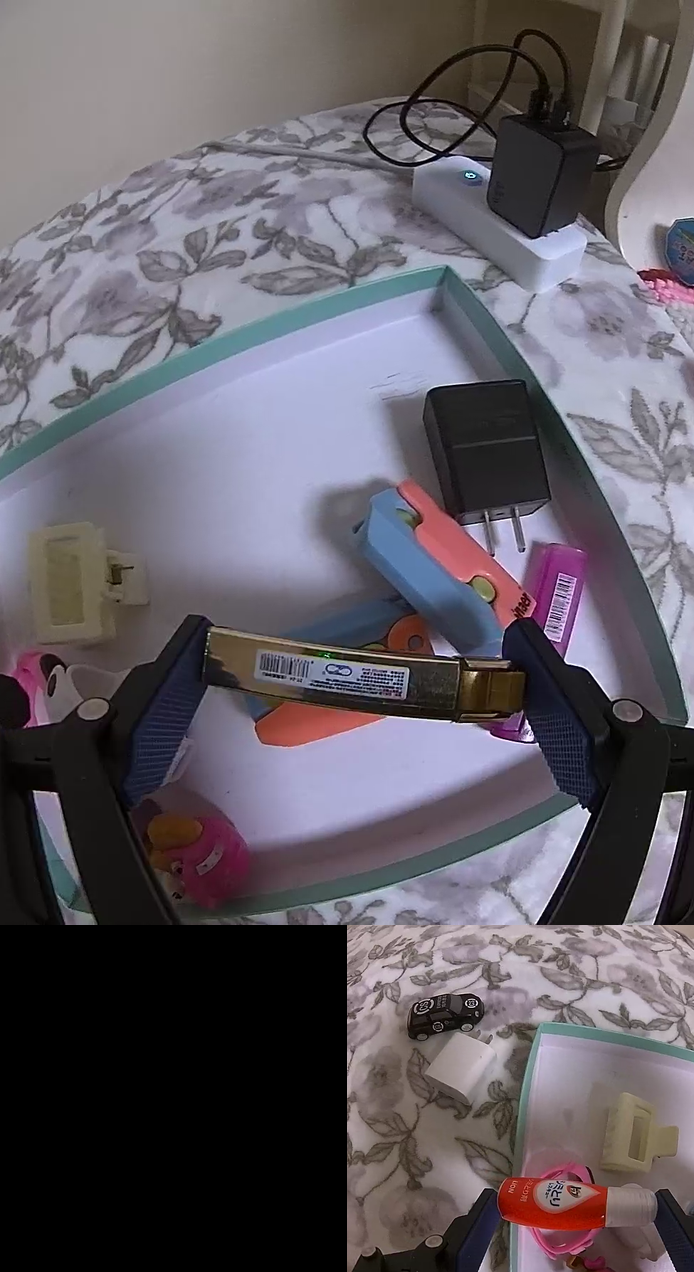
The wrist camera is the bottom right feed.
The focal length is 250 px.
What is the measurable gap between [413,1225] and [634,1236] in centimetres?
16.0

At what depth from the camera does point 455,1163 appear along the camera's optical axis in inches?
6.89

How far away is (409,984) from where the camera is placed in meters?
0.240

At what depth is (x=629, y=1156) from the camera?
0.145 meters

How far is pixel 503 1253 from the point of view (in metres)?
0.150

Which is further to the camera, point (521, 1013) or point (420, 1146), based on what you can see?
point (521, 1013)

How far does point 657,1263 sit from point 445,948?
1.308 feet

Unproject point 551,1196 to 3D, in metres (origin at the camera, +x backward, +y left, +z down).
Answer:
(-0.096, -0.012, 0.041)

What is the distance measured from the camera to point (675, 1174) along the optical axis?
0.532ft

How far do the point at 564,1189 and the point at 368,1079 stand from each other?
0.205 metres

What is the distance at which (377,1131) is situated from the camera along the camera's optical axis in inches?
7.27

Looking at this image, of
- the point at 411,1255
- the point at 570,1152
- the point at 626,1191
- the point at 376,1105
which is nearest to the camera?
the point at 411,1255

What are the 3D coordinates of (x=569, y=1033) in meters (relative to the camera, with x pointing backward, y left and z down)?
(-0.184, -0.036, -0.051)

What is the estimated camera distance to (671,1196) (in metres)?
0.086

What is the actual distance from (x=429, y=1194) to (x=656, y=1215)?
15.5cm

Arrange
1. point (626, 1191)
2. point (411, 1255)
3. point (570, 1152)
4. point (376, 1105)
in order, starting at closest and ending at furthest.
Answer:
point (411, 1255)
point (626, 1191)
point (570, 1152)
point (376, 1105)

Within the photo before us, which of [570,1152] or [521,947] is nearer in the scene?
[570,1152]

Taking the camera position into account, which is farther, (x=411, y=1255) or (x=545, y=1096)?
(x=545, y=1096)

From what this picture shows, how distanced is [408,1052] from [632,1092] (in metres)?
0.202

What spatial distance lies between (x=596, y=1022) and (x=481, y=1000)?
108 mm

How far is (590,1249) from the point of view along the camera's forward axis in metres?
0.146

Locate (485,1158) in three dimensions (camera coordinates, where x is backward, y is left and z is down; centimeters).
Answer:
(-17.6, 2.7, 4.3)

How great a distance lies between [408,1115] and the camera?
0.189 meters
